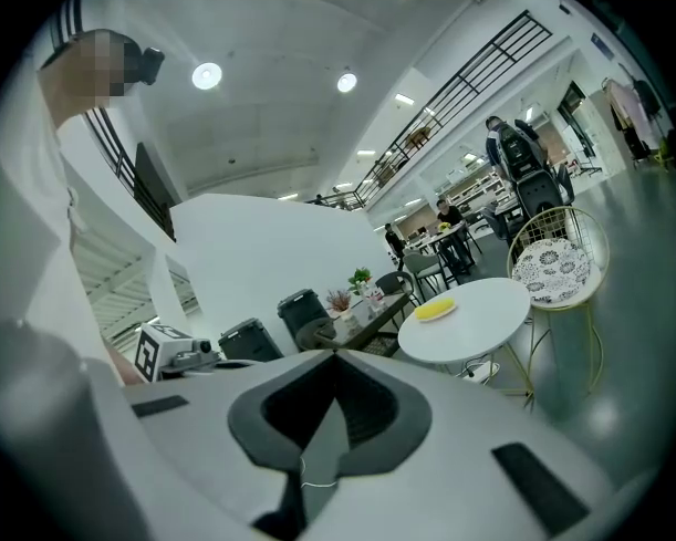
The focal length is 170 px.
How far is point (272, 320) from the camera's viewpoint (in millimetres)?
2472

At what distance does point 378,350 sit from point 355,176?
6.304 m

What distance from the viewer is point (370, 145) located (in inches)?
184.14

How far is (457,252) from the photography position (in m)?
2.436

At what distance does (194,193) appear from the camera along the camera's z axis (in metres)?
4.050

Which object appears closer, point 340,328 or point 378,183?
point 340,328

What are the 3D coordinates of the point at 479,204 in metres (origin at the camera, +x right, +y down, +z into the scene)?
(3.470, -1.639, 3.220)

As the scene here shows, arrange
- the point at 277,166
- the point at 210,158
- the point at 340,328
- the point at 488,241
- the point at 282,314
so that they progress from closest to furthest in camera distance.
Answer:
the point at 340,328, the point at 282,314, the point at 488,241, the point at 210,158, the point at 277,166

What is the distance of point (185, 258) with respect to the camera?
2195 millimetres

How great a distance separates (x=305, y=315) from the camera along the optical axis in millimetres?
2150

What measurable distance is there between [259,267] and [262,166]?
164.35 inches

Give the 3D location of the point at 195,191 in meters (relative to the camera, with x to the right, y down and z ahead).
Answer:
(-4.505, -2.496, 4.048)

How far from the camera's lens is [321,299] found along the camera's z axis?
2865 millimetres

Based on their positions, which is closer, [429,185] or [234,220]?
[234,220]

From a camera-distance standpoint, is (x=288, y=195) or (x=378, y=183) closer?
(x=378, y=183)

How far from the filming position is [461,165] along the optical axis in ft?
10.636

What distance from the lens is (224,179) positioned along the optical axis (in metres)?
4.343

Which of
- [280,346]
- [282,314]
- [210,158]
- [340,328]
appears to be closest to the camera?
[340,328]

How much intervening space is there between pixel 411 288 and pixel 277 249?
7.348 ft

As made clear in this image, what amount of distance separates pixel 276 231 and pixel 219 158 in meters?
3.456

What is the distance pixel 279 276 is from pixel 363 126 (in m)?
4.918

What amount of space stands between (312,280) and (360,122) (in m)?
4.838

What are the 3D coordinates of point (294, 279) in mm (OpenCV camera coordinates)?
(-736, 150, 2793)
